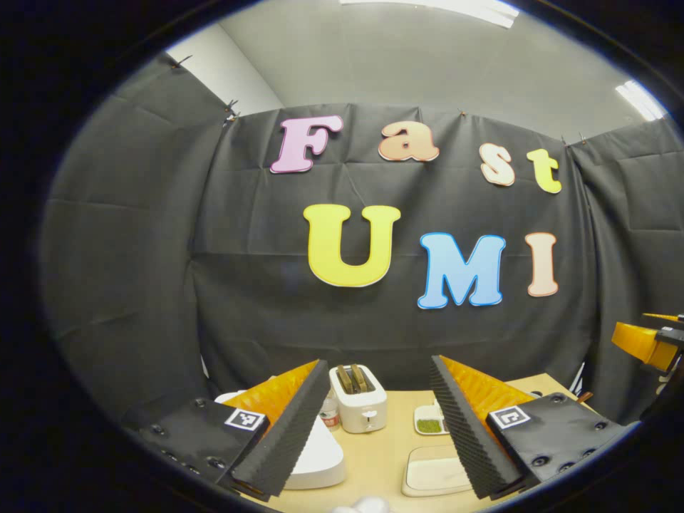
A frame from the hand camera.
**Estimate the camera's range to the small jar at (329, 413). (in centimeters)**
50.4 centimeters

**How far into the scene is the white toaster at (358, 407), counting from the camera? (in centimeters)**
46.7 centimeters

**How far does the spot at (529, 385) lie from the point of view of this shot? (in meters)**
0.547 meters

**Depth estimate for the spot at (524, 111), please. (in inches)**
47.2 inches

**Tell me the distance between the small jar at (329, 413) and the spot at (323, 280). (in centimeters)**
53.4 centimeters

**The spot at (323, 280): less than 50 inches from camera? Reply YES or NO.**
YES

